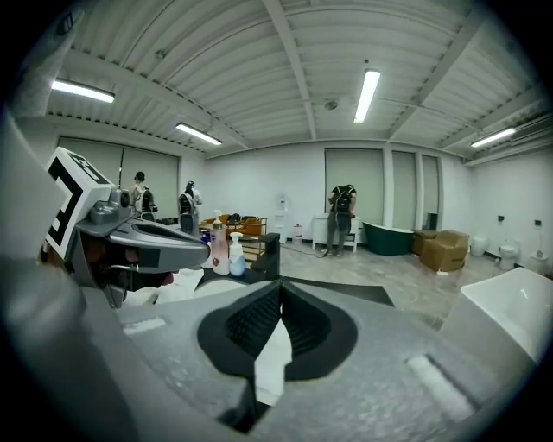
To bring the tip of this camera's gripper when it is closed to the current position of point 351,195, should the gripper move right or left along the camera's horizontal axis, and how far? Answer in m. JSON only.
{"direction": "right", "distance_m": 1.371}

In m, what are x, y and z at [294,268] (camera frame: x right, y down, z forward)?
(0.236, 0.853, 2.090)

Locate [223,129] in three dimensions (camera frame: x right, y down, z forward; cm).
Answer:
(-129.2, -198.5, 254.7)

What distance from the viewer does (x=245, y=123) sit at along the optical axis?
261.9 cm

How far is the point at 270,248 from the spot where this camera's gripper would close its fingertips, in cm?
32.9

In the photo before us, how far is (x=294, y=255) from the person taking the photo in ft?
8.660

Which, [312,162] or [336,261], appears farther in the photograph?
[312,162]

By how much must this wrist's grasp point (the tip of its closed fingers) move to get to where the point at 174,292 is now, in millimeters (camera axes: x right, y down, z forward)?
(-330, 190, 215)

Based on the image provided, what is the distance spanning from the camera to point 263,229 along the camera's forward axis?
3910 millimetres

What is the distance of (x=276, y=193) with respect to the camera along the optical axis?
3653 millimetres

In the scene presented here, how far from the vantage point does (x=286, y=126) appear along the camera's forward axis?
9.081 ft

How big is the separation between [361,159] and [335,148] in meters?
0.752

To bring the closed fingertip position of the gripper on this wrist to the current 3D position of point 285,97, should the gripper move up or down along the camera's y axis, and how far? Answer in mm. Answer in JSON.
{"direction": "up", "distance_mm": 2111}

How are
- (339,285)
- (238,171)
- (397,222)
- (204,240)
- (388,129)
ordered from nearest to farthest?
(339,285) → (204,240) → (388,129) → (397,222) → (238,171)

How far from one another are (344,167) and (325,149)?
70.7cm

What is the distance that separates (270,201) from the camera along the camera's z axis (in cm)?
373.2

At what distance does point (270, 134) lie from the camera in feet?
10.329

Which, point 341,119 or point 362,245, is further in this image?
point 362,245

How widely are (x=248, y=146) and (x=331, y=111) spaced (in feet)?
7.848

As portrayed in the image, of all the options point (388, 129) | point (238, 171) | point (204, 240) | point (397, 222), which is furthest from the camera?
point (238, 171)

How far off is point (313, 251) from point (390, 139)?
333.1 cm

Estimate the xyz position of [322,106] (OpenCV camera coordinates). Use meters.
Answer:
(0.795, -2.055, 1.962)

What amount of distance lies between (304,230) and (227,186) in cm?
284.8

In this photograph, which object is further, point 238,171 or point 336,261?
point 238,171

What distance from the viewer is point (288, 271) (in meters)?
1.972

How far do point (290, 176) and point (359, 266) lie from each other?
2692mm

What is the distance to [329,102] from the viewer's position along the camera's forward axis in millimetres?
1501
